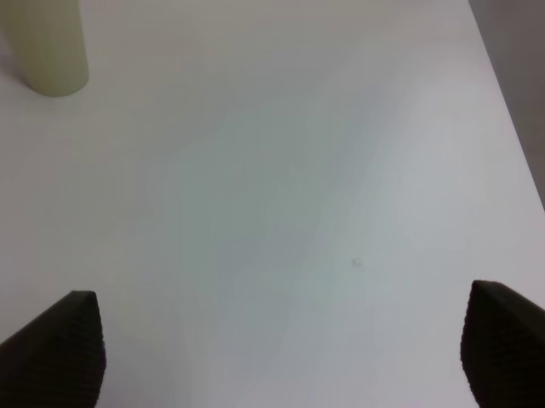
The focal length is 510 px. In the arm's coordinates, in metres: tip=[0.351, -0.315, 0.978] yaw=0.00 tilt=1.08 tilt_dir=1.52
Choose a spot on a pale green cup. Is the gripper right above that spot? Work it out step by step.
Pale green cup: at (48, 48)
Where the gripper would land: below the picture
Error right in the picture ≈ -0.170 m
Error up in the picture ≈ 0.312 m
Picture right, in the arm's axes = (cos(yaw), sin(yaw)) = (cos(0.00), sin(0.00)) = (1.000, 0.000)
Picture up, in the arm's axes = (-sin(yaw), cos(yaw)) = (0.000, 1.000)
Move = error right × picture right + error up × picture up = -0.170 × (1.000, 0.000) + 0.312 × (0.000, 1.000) = (-0.170, 0.312) m
New position = tip + move = (0.351, -0.315) + (-0.170, 0.312) = (0.181, -0.003) m
Distance to move = √((-0.170)² + 0.312²) = 0.355 m
Lined up (within 0.02 m)? 0.355 ≥ 0.02, so no
